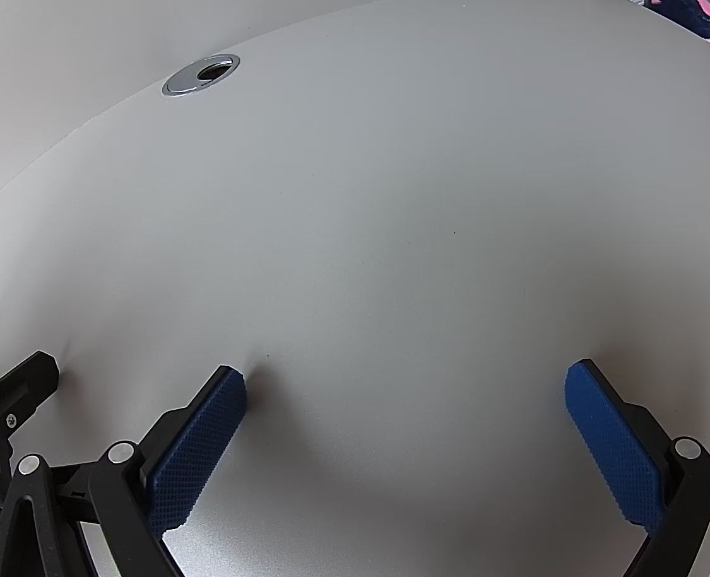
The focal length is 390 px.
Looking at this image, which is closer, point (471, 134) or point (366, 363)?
point (366, 363)

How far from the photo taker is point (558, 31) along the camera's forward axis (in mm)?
255

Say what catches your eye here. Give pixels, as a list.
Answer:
- round metal cable grommet (202, 73)

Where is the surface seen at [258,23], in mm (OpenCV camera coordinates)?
(-94, -231, 278)

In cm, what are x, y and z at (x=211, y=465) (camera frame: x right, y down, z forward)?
(-3.9, 4.7, 9.1)

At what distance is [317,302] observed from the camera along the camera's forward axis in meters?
0.137

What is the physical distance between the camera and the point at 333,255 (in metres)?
0.148

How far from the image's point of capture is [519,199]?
0.500 feet

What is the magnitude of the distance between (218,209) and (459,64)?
181 mm

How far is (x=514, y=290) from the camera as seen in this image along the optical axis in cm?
13.0

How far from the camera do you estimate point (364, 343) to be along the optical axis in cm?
12.7

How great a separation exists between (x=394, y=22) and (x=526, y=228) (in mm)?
243

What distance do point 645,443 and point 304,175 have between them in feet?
0.545

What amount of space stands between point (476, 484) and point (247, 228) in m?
0.131

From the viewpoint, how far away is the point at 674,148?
16.2 cm

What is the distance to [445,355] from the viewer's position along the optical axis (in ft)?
0.398

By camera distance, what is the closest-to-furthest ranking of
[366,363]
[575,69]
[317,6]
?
[366,363] < [575,69] < [317,6]

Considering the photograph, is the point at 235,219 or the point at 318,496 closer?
the point at 318,496
